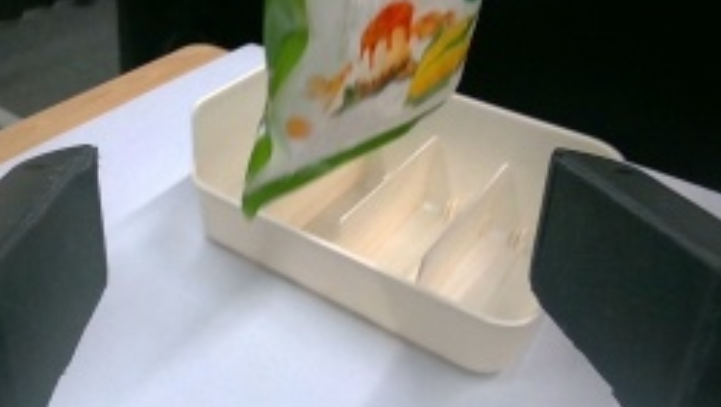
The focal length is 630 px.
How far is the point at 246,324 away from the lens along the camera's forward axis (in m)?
0.361

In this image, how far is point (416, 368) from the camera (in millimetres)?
353

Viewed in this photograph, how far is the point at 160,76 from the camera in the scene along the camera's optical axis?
64.8 centimetres

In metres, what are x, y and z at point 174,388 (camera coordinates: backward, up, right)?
(-0.317, -0.097, -0.098)

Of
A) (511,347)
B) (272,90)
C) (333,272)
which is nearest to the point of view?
(272,90)

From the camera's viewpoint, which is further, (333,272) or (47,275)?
(333,272)

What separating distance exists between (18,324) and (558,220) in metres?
0.083

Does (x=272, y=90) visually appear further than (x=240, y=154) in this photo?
No

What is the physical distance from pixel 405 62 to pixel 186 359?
0.196 meters

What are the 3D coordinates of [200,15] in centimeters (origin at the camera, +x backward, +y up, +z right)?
(-142.6, 43.5, -37.3)

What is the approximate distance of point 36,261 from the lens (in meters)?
0.076

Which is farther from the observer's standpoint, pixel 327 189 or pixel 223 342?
pixel 327 189

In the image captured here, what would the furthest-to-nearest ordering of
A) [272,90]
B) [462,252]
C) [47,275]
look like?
[462,252] > [272,90] > [47,275]

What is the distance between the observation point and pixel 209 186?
409 millimetres

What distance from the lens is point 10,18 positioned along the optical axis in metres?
2.257

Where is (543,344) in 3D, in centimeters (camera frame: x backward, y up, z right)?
(-38.2, -8.3, 10.6)

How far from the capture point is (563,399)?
0.351 metres

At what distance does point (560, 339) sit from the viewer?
38.8 centimetres

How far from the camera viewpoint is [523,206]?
1.422ft

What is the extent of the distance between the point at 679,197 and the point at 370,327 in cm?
28.9

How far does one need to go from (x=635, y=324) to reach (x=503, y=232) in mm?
350

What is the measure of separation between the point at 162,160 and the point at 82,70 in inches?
70.31

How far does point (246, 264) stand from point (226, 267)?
0.044 ft
